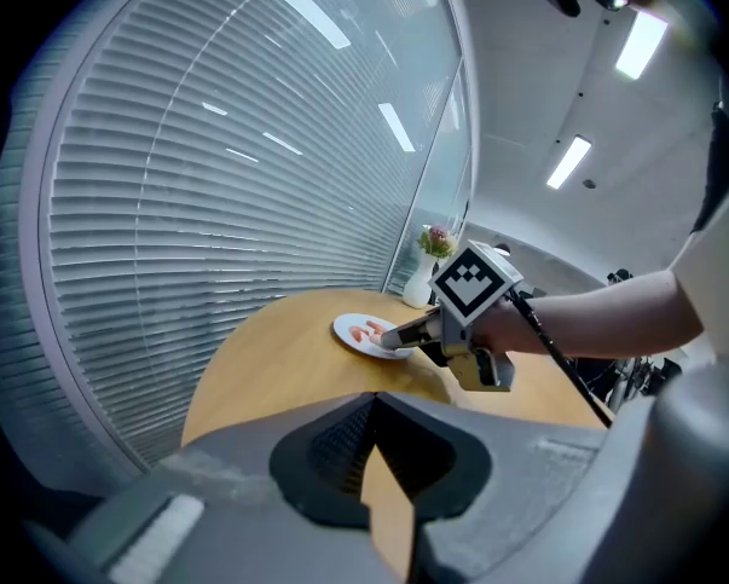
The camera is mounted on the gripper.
Operator: How much distance separates the camera from point (430, 174) in inches?
Robot: Estimated at 35.8 inches.
Operator: How much distance separates the camera from point (389, 128) in inches?
Robot: Estimated at 19.9 inches.
Operator: How much distance separates the camera from point (265, 275) in inches?
Robot: Estimated at 15.5 inches.
Operator: How much distance separates the camera from point (254, 227) in inches?
Robot: Estimated at 12.9 inches.
